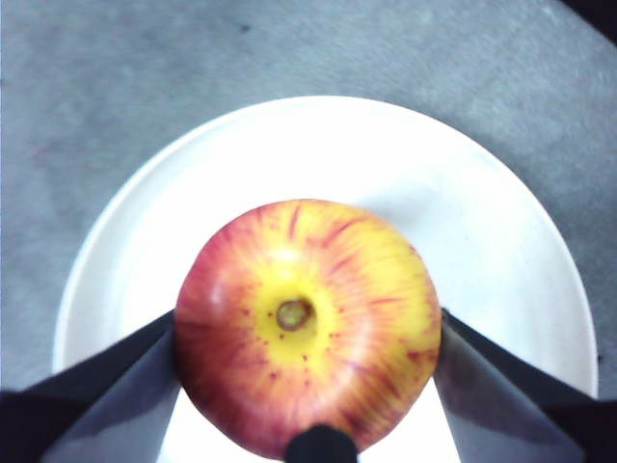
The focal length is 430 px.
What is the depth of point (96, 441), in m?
0.07
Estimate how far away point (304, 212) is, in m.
0.10
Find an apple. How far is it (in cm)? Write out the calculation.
Location: (309, 313)
Edge pixels: (174, 329), (440, 329)
Apparent size = 440 − 174 = 266 px
Actual size ≈ 6.2 cm
Distance = focal length × actual size ÷ apparent size = 430 × 6.2 ÷ 266 = 10.0 cm
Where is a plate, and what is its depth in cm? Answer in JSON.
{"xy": [496, 255], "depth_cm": 17.8}
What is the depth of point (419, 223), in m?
0.19
